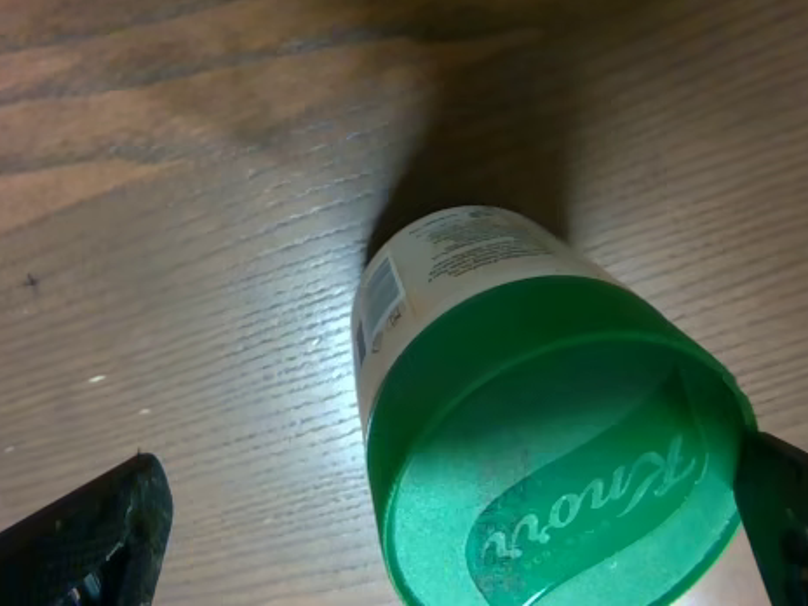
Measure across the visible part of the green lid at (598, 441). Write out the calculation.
Real size ≈ 6.4 cm
Endpoints: (368, 441), (739, 441)
Size in the image = 739 − 368 = 371 px
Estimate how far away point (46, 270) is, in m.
0.166
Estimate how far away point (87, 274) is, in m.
0.166
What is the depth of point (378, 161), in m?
0.157
